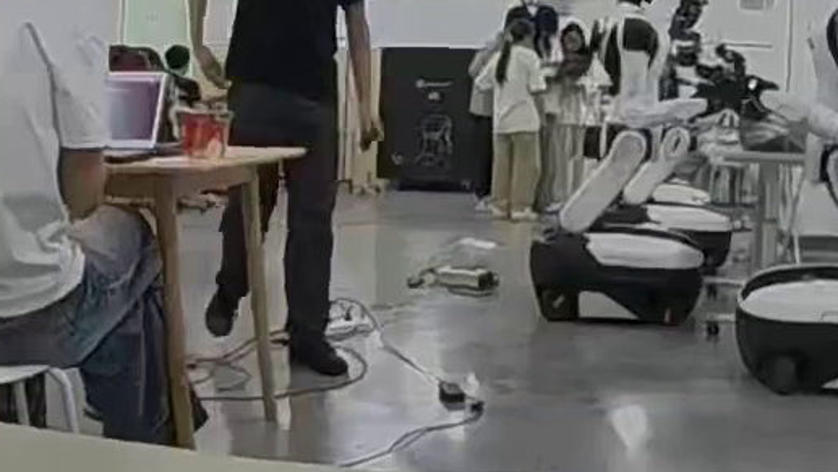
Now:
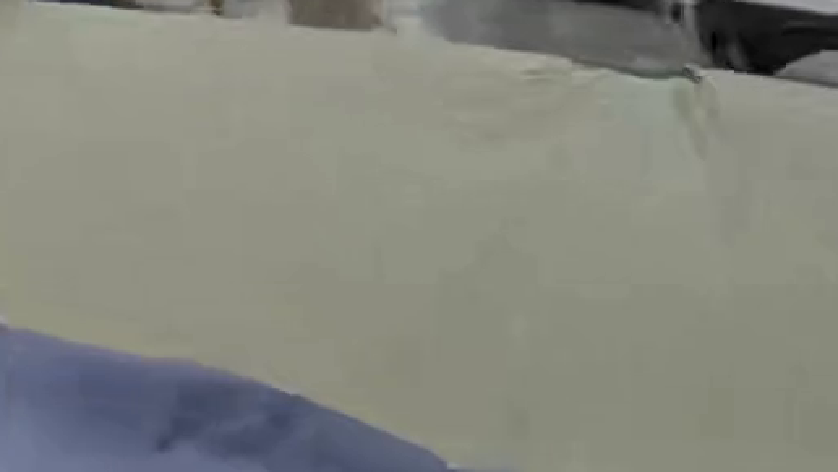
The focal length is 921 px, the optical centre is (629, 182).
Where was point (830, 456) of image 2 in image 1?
out of view
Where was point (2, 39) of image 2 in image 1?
out of view
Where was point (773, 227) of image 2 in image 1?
out of view
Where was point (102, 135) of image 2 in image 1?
out of view
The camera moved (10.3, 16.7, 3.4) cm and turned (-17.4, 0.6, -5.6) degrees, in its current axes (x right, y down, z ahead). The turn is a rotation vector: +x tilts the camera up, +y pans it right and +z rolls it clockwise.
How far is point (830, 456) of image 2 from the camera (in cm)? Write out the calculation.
Same point in image 1: out of view, so can't triangulate
Depth ≈ 40.3 cm
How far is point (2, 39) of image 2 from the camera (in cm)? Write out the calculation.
Same point in image 1: out of view, so can't triangulate
Depth ≈ 80.3 cm
